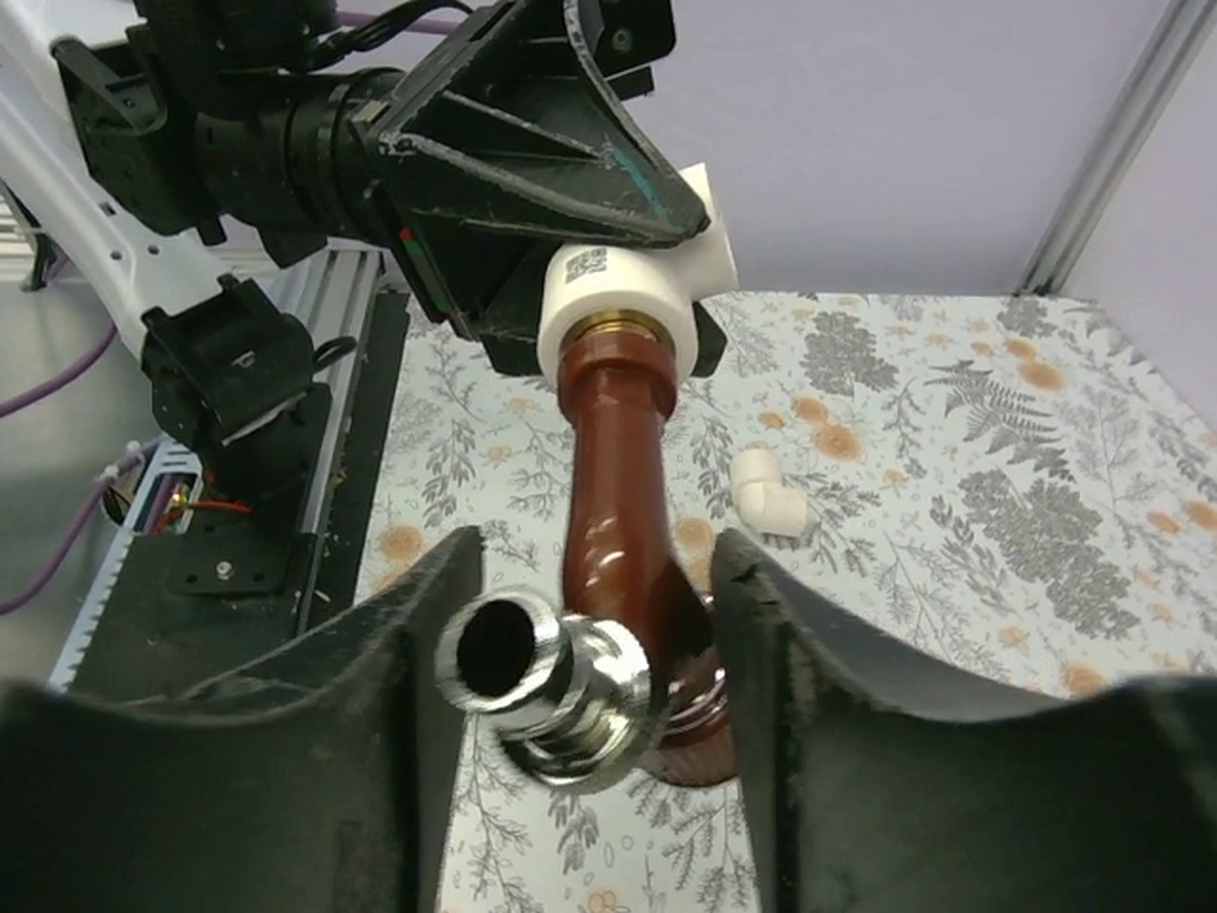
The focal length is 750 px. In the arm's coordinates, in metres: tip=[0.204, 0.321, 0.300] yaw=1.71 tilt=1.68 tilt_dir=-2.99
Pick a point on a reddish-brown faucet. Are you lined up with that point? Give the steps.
Reddish-brown faucet: at (622, 575)
Spot straight below the gripper: (594, 547)
Gap right in the picture ≈ 0.003 m
Gap up in the picture ≈ -0.020 m
Picture right, in the arm's axes = (cos(yaw), sin(yaw)) = (cos(1.71), sin(1.71)) = (-0.139, 0.990)
Picture up, in the arm's axes = (-sin(yaw), cos(yaw)) = (-0.990, -0.139)
Move = gap right × picture right + gap up × picture up = 0.003 × (-0.139, 0.990) + (-0.020) × (-0.990, -0.139) = (0.019, 0.006) m
Target = tip + move = (0.204, 0.321) + (0.019, 0.006) = (0.223, 0.327) m
Distance to move = √(0.019² + 0.006²) = 0.01992 m
Lined up (within 0.02 m)? 0.01992 < 0.02, so yes
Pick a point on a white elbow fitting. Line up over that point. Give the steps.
White elbow fitting: at (590, 280)
Spot straight below the gripper: (594, 547)
Gap right in the picture ≈ -0.002 m
Gap up in the picture ≈ 0.055 m
Picture right, in the arm's axes = (cos(yaw), sin(yaw)) = (cos(1.71), sin(1.71)) = (-0.139, 0.990)
Picture up, in the arm's axes = (-sin(yaw), cos(yaw)) = (-0.990, -0.139)
Move = gap right × picture right + gap up × picture up = -0.002 × (-0.139, 0.990) + 0.055 × (-0.990, -0.139) = (-0.054, -0.010) m
Target = tip + move = (0.204, 0.321) + (-0.054, -0.010) = (0.150, 0.311) m
Distance to move = √((-0.054)² + (-0.010)²) = 0.055 m
Lined up already (within 0.02 m)? 0.055 ≥ 0.02, so no
